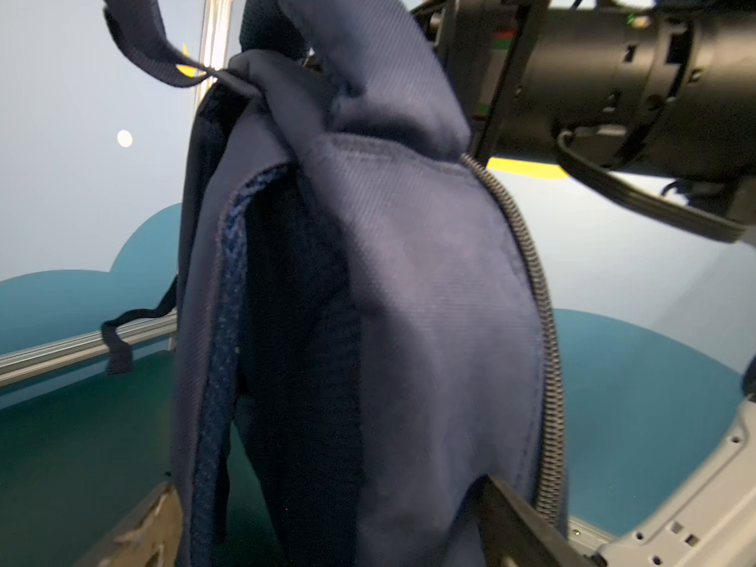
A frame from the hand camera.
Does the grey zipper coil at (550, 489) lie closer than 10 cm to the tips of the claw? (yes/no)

yes

